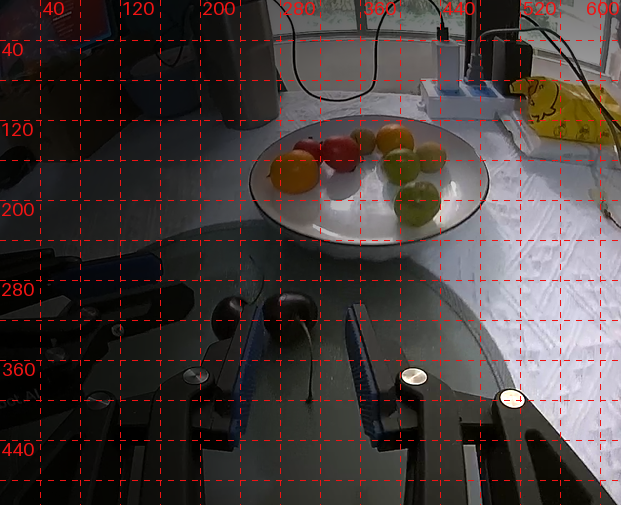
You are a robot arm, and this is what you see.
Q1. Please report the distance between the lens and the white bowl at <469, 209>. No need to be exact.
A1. 19 cm

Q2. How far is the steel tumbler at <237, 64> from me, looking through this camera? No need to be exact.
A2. 30 cm

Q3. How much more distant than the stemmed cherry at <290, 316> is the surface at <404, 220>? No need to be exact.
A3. 5 cm

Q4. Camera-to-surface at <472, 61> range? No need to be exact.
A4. 32 cm

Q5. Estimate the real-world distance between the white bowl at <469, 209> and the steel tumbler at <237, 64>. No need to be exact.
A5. 27 cm

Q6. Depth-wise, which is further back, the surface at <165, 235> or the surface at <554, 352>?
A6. the surface at <165, 235>

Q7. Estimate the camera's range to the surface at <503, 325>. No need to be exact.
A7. 16 cm

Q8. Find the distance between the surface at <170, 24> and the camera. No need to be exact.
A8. 44 cm

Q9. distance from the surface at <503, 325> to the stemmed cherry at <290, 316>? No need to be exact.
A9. 12 cm

